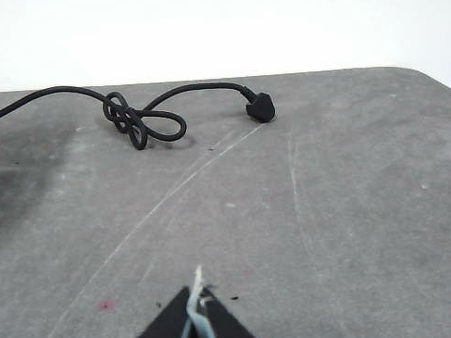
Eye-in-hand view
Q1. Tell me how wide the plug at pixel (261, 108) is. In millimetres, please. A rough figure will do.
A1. 32 mm.

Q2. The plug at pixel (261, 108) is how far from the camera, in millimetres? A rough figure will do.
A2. 533 mm.

